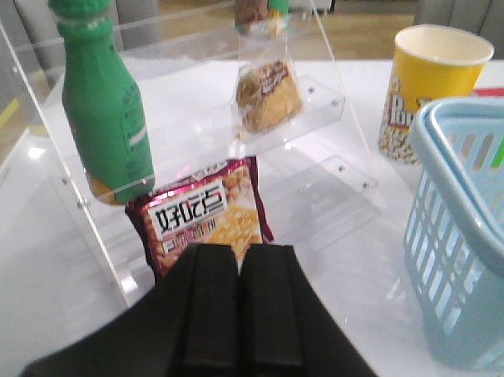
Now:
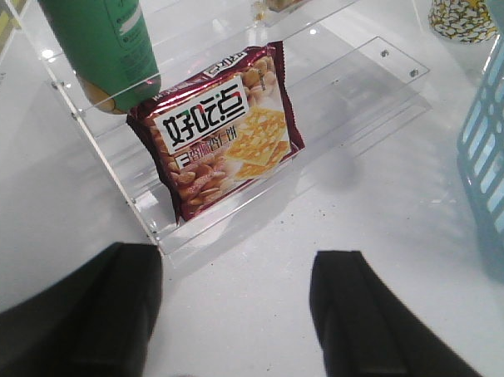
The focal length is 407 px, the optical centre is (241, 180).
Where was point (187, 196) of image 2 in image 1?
hidden
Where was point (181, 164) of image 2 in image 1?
[167, 249]
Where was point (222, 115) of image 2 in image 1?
[205, 209]
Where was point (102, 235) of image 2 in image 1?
[86, 317]
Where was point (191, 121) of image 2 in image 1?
[179, 213]
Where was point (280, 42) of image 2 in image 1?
[254, 157]
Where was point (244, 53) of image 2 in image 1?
[226, 163]
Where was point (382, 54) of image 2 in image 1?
[340, 169]
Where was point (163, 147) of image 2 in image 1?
[153, 234]
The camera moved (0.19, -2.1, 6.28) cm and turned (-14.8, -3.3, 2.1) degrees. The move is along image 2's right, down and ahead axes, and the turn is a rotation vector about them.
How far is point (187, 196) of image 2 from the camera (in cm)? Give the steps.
Same point in image 1: hidden, so can't triangulate
Estimated depth ≈ 35.8 cm
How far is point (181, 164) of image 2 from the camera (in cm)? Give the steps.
Same point in image 1: (167, 249)
Lens distortion: small
Without the rotation = (167, 249) rotated by (14.8, 3.3, -2.1) degrees = (192, 145)
Disparity in y = 145 - 164 = -19 px
Pixels from centre = 145 - 180 = -35 px
Depth = (focal length * move down - pixels from centre * move ahead) / disparity = (407 * (-2.1) - (-35) * 6.28) / (-19) = (-854.7 - (-219.8)) / (-19) = -634.9 / (-19) = 33.4 cm
